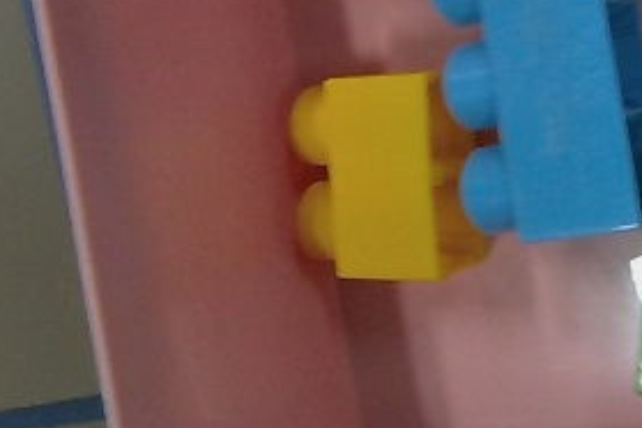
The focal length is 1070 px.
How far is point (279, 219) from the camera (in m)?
0.360
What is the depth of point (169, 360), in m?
0.309
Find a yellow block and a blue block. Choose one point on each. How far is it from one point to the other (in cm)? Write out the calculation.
Yellow block: pixel (385, 215), depth ~ 32.7 cm
Blue block: pixel (560, 79), depth ~ 29.8 cm
Offset in the image plane ~ 6.6 cm
Depth offset = 32.7 - 29.8 = 2.9 cm
Total distance = sqrt(offset in the image plane**2 + depth offset**2) = sqrt(6.6**2 + 2.9**2) = 7.2 cm
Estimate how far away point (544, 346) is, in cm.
34.2
